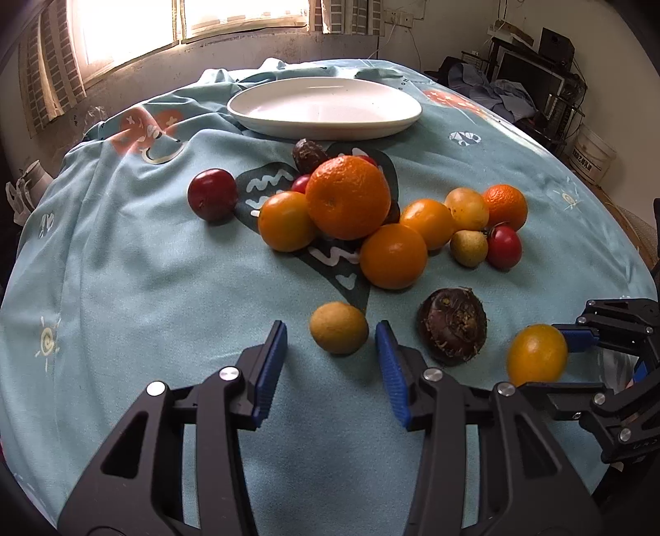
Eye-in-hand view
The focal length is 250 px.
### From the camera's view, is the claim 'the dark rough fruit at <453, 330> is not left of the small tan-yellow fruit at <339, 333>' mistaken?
no

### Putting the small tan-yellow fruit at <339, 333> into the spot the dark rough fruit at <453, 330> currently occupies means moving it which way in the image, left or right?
right

